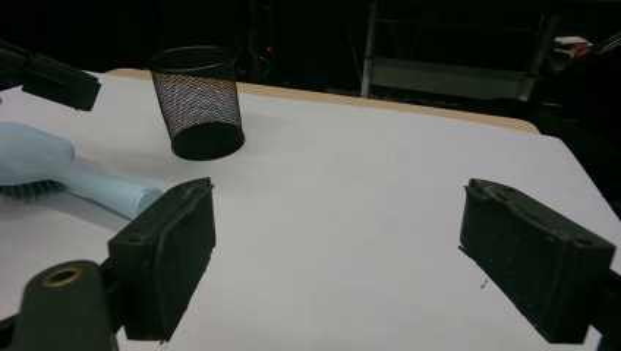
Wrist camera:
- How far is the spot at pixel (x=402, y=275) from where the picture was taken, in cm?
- The camera sees the spot at pixel (x=402, y=275) at a depth of 22.1 centimetres.
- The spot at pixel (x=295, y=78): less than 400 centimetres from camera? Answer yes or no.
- yes
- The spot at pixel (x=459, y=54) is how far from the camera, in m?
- The spot at pixel (x=459, y=54) lies at roughly 1.626 metres from the camera.
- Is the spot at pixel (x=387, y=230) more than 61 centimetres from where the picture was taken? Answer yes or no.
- no
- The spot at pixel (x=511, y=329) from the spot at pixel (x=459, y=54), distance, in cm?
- The actual distance between the spot at pixel (x=511, y=329) and the spot at pixel (x=459, y=54) is close to 172.7 centimetres.
